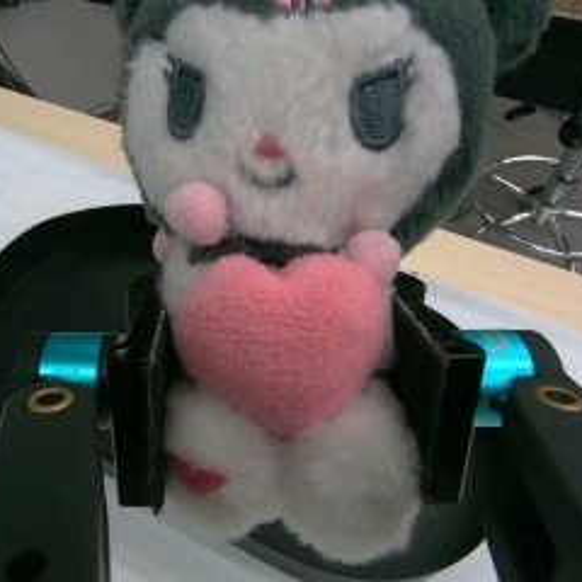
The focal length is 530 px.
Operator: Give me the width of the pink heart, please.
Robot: 2.7 centimeters.
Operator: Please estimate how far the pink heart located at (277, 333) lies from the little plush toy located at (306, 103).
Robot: 2.8 centimeters.
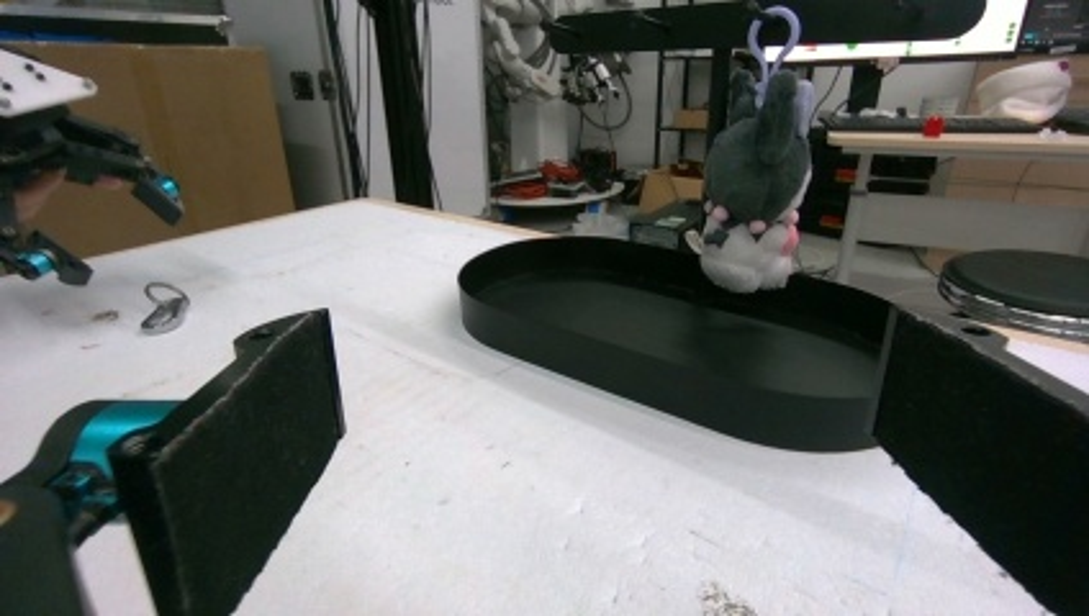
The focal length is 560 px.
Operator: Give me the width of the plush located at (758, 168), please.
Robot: 5.7 centimeters.
